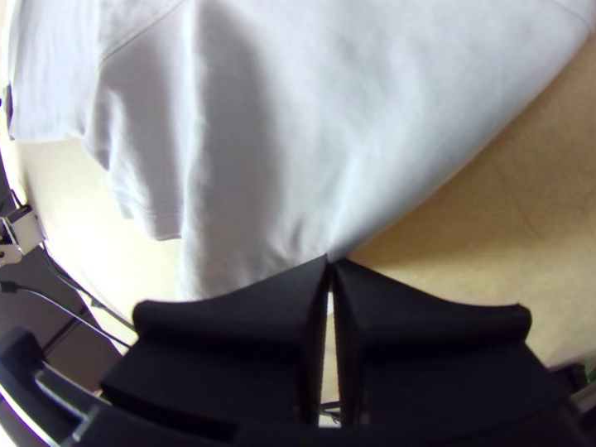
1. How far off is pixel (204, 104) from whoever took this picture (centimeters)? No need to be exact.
The camera is 9 cm from pixel (204, 104).
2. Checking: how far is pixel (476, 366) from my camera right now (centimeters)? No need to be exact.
Its depth is about 3 cm.
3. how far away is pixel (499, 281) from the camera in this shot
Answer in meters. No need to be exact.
Close to 0.09 m.
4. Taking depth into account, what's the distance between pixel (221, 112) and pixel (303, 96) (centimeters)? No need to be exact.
It's about 3 cm.
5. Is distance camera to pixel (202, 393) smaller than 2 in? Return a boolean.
true
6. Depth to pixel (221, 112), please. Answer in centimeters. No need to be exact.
Depth: 9 cm.
